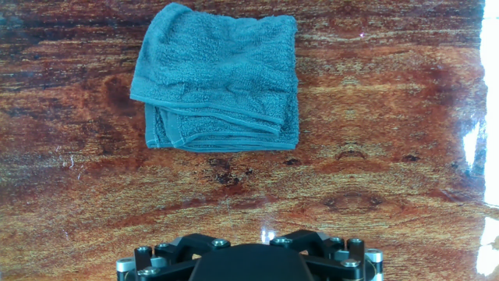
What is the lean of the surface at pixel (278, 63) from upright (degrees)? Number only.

69

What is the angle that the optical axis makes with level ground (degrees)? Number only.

90

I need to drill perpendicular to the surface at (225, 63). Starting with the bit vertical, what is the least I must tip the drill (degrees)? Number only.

53

